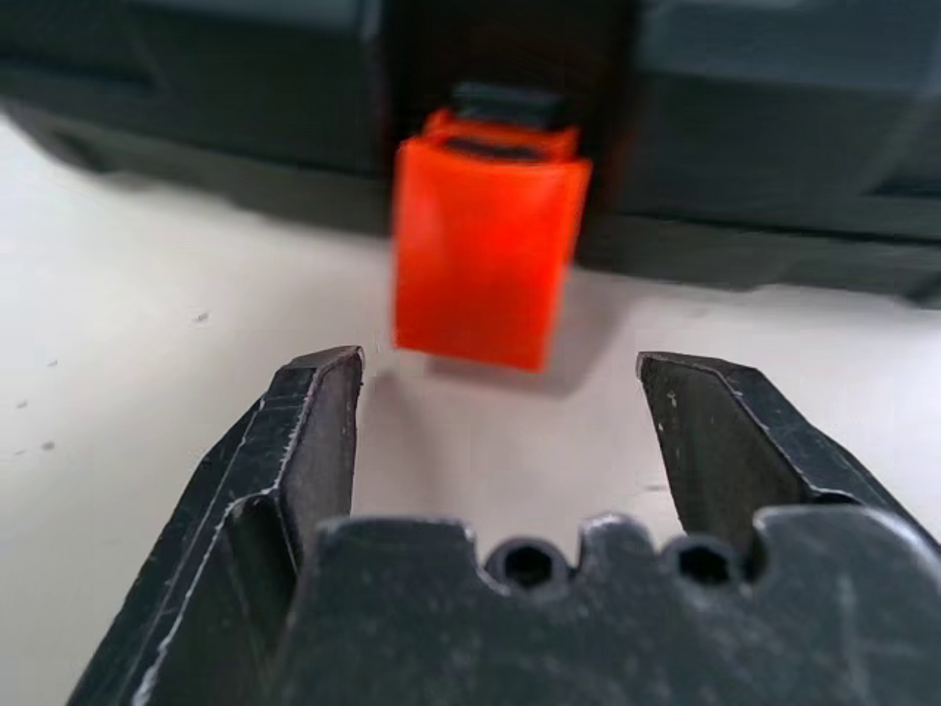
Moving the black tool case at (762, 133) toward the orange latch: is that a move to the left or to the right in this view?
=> left
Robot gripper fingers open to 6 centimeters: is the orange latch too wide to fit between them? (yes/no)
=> no
